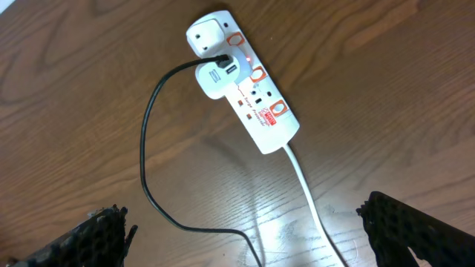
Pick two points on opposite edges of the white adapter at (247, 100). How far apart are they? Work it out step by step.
Actual size ≈ 20.6 cm
Endpoints: (197, 21), (278, 149)
Size in pixels = √((278 − 197)² + (149 − 21)²) = 151 px
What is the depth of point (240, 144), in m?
0.37
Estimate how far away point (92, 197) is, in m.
0.42
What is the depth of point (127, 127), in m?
0.39
